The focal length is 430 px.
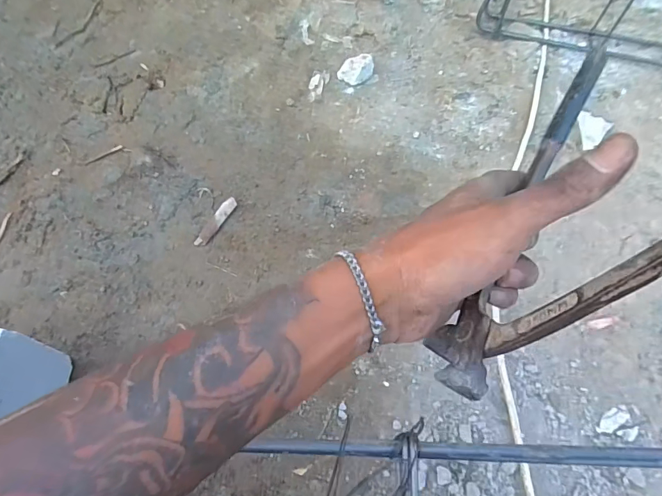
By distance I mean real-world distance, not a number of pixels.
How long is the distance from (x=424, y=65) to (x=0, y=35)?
0.761 m

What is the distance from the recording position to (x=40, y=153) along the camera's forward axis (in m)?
0.667

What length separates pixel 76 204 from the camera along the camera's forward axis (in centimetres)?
63.0

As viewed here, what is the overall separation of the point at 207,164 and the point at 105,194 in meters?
0.155

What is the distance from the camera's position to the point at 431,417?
527 millimetres

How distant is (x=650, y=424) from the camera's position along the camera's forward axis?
0.541m

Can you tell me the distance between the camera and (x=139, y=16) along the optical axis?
0.798 m

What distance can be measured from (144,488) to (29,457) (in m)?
0.039

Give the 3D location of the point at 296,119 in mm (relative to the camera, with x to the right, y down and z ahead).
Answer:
(-58, -215, 718)

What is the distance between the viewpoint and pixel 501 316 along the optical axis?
58.3 centimetres

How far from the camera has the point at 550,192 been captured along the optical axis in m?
0.177

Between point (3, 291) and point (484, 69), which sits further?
point (484, 69)

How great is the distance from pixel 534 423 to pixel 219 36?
786 millimetres

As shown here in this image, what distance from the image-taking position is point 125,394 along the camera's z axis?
0.159 metres

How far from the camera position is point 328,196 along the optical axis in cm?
66.4

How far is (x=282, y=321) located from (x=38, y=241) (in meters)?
0.577

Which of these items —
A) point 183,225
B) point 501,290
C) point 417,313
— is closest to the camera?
point 417,313

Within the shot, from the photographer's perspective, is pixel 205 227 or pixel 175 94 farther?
pixel 175 94

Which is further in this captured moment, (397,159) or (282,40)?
(282,40)

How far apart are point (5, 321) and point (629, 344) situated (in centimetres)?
81.4

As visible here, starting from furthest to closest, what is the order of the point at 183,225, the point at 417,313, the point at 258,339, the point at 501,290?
1. the point at 183,225
2. the point at 501,290
3. the point at 417,313
4. the point at 258,339

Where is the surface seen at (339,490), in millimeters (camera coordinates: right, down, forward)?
(10, 276, 489)

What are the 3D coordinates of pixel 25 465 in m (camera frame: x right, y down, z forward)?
(-0.100, 0.071, 0.141)
